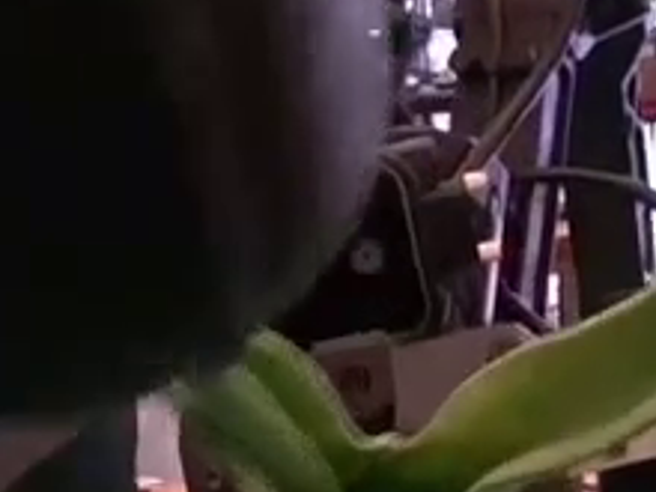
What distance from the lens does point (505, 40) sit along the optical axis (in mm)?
373

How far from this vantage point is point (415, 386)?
18.7cm

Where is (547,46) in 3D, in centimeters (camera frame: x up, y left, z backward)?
(7.6, -8.4, -36.8)

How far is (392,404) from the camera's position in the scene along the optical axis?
19.2 centimetres

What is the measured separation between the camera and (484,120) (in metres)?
0.363

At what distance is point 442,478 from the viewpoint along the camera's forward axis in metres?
0.113

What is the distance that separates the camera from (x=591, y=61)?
0.451 m

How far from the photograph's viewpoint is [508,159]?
340 mm

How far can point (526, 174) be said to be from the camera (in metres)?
0.353

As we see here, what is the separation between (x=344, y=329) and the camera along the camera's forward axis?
23.0 cm
